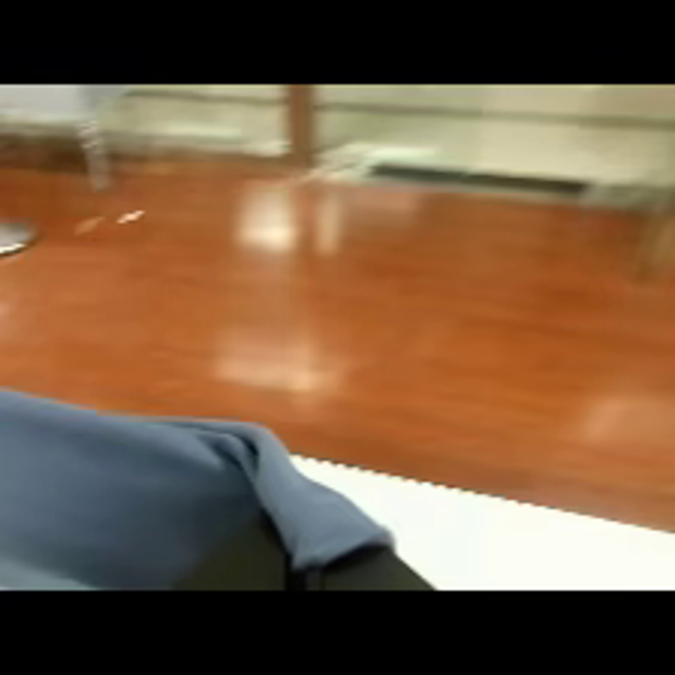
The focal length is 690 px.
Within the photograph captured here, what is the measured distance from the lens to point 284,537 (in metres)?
0.160
